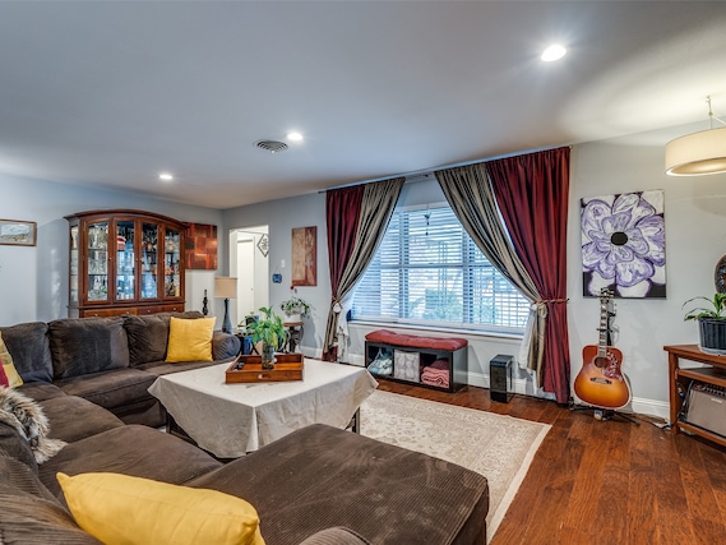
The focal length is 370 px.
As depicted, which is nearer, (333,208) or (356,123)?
(356,123)

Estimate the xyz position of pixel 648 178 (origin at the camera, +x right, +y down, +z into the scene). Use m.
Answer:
(2.37, -0.78, 3.07)

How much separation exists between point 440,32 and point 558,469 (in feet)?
8.33

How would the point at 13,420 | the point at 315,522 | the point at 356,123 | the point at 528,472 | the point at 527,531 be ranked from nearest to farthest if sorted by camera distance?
the point at 315,522
the point at 13,420
the point at 527,531
the point at 528,472
the point at 356,123

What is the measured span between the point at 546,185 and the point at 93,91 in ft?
11.8

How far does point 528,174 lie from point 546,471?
2.54 m

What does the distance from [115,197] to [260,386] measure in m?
4.42

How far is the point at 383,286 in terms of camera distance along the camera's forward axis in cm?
485

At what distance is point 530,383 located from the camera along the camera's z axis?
363 centimetres

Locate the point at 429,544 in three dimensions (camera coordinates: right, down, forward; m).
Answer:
(0.18, 0.75, 1.03)

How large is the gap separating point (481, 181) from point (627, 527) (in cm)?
295

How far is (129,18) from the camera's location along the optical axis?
66.6 inches

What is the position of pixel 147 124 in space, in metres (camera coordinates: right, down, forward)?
(-1.67, -1.14, 2.88)

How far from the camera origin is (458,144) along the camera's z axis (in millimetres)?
3355

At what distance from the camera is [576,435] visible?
272 cm

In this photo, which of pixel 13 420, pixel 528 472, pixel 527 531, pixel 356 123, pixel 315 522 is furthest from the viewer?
pixel 356 123

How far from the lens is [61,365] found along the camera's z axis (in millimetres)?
2835

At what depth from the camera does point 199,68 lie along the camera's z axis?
210cm

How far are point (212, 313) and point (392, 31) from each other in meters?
5.47

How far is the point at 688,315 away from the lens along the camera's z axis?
2807mm

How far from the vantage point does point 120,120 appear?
2.80m

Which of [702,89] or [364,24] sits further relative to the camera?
[702,89]

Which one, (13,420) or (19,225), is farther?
(19,225)
